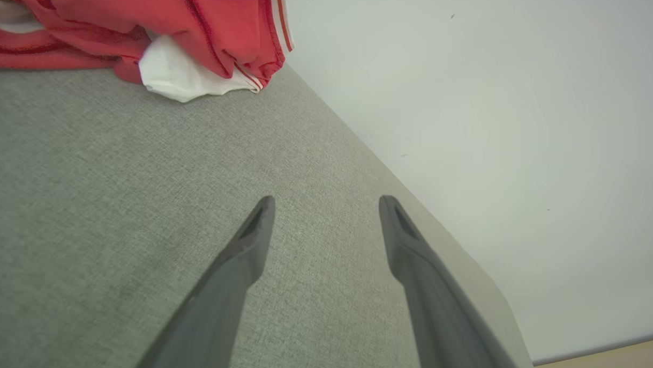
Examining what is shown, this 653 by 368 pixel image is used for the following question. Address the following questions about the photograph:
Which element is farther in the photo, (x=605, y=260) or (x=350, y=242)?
(x=605, y=260)

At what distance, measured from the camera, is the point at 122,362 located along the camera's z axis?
0.11 m

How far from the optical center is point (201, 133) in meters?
0.20

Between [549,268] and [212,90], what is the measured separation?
103.8cm

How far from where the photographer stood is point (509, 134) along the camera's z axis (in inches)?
23.68

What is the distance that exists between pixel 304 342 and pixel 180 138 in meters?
0.17

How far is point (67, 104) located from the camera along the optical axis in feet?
0.47

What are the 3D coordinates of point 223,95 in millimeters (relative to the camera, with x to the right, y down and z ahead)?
(-95, -81, 241)

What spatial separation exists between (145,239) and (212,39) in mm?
143

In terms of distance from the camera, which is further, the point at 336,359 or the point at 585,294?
the point at 585,294

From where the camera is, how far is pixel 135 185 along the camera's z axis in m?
0.15

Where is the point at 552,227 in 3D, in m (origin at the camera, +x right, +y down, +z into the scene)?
(0.638, 0.123, 0.711)

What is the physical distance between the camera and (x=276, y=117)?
28.3 cm

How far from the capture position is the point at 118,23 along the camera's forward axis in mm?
145

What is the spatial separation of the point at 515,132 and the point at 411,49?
0.31m

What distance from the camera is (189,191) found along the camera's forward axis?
17.0 centimetres

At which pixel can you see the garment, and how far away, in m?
(185,40), 0.177 m

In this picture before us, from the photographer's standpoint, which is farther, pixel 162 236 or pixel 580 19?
pixel 580 19
